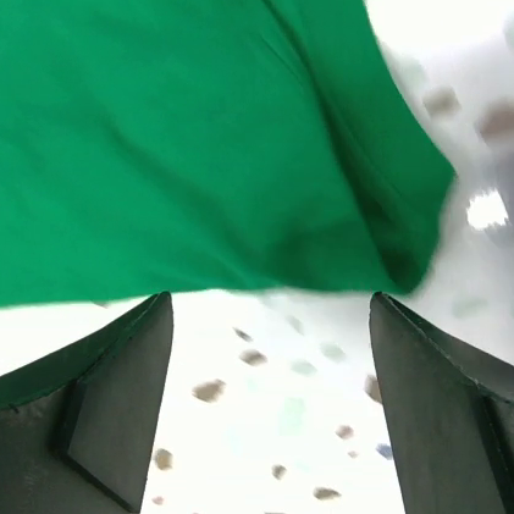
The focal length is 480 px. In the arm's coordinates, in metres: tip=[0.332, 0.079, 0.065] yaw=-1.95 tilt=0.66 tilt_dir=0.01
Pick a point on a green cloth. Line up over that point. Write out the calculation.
Green cloth: pixel (111, 123)
Going straight down, the gripper lands at: (304, 263)
Gap right in the picture: about -0.079 m
Gap up in the picture: about 0.053 m
Picture right, in the arm's axes = (cos(yaw), sin(yaw)) = (cos(-1.95), sin(-1.95)) = (-0.370, -0.929)
Picture up, in the arm's axes = (-sin(yaw), cos(yaw)) = (0.929, -0.370)
Move = gap right * picture right + gap up * picture up = -0.079 * (-0.370, -0.929) + 0.053 * (0.929, -0.370) = (0.078, 0.054) m
New position = tip + move = (0.332, 0.079) + (0.078, 0.054) = (0.410, 0.133) m
Distance to move = sqrt(0.078^2 + 0.054^2) = 0.095 m
Lined up to begin with (within 0.02 m)? 0.095 >= 0.02, so no
